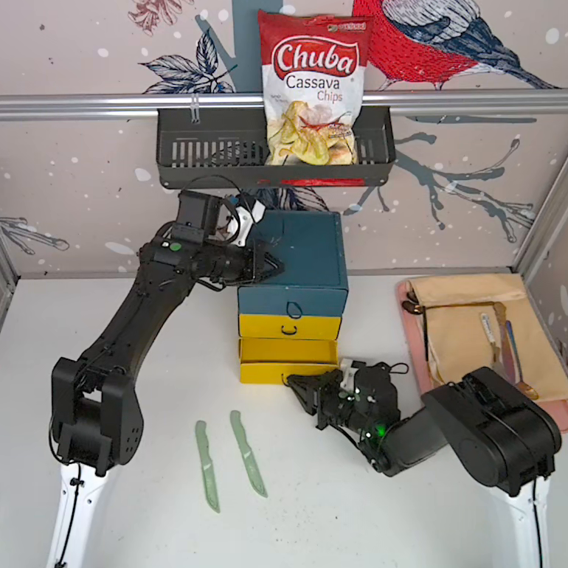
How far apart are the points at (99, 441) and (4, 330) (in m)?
0.644
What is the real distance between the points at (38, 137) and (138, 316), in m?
0.567
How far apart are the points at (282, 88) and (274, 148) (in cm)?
9.4
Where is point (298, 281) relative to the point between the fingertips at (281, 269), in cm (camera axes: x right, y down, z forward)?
2.7, 2.2, -2.0
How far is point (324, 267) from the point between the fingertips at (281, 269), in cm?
7.6
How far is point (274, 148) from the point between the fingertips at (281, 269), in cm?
20.3
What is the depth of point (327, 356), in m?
1.074
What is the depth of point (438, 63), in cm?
92.9
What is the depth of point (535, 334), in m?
1.096
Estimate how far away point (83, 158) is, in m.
1.069
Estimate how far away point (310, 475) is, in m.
0.924
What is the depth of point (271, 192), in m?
1.145
